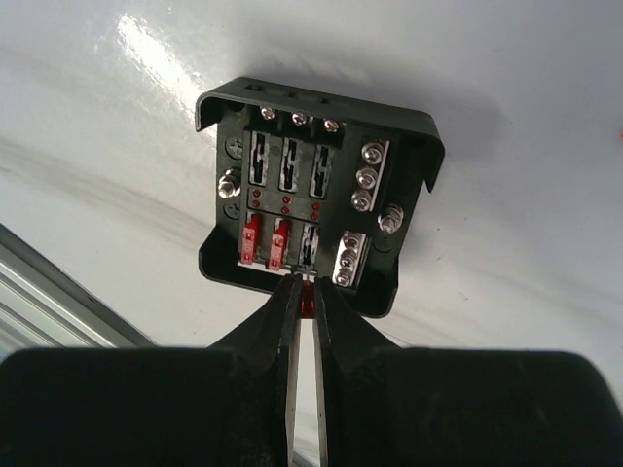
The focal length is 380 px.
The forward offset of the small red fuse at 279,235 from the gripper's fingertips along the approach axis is 0.022 meters.
